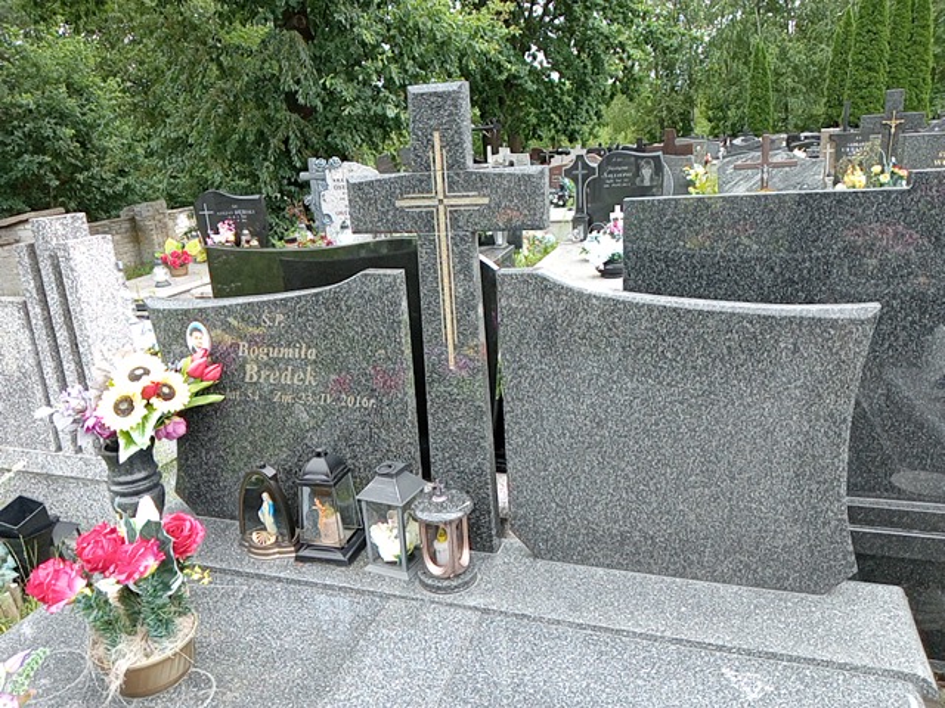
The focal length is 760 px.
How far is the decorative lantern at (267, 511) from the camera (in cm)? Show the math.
Edges: (254, 468), (274, 558)
True span ≈ 24.7 cm
Span in the image = √((274 − 254)² + (558 − 468)²) = 92 px
Depth = focal length × true span / span in the image = 760 × 24.7 / 92 = 204.0 cm
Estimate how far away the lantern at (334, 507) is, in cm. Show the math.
Edges: (331, 451), (330, 564)
True span ≈ 29.5 cm
Span in the image = √((331 − 330)² + (564 − 451)²) = 113 px
Depth = focal length × true span / span in the image = 760 × 29.5 / 113 = 198.4 cm
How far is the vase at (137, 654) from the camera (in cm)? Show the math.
Edges: (89, 654), (196, 633)
True span ≈ 23.4 cm
Span in the image = √((196 − 89)² + (654 − 633)²) = 109 px
Depth = focal length × true span / span in the image = 760 × 23.4 / 109 = 163.2 cm
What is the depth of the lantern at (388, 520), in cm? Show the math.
Edges: (397, 461), (381, 574)
True span ≈ 29.0 cm
Span in the image = √((397 − 381)² + (574 − 461)²) = 114 px
Depth = focal length × true span / span in the image = 760 × 29.0 / 114 = 193.3 cm
